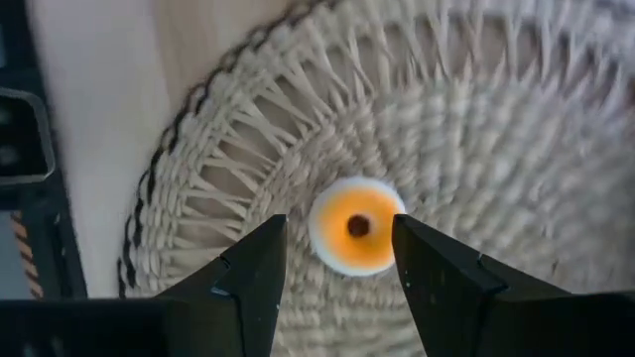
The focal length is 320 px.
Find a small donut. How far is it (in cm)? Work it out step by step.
Location: (355, 207)
Endpoints: (343, 274), (365, 177)
Span in pixels = sqrt((365 - 343)**2 + (274 - 177)**2) = 99 px
Physical span ~ 4.8 cm
Depth = focal length * physical span / span in pixels = 320 * 4.8 / 99 = 15.5 cm
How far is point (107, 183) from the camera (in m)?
0.173
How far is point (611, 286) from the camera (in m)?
0.178
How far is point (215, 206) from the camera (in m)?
0.172
